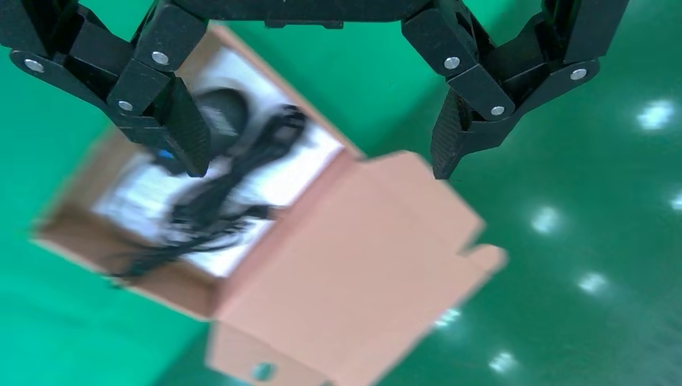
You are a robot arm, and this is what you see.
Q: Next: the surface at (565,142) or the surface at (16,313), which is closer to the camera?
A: surface at (16,313)
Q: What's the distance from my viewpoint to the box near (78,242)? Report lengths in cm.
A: 32.5
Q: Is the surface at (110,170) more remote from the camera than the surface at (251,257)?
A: no
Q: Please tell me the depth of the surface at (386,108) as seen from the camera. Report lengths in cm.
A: 38.2
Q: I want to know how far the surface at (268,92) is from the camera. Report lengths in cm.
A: 33.7
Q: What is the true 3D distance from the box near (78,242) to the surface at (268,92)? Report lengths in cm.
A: 22.7
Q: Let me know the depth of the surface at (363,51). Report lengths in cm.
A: 35.2
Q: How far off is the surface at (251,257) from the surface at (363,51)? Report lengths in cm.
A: 24.5
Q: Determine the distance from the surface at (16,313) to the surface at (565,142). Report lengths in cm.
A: 69.0
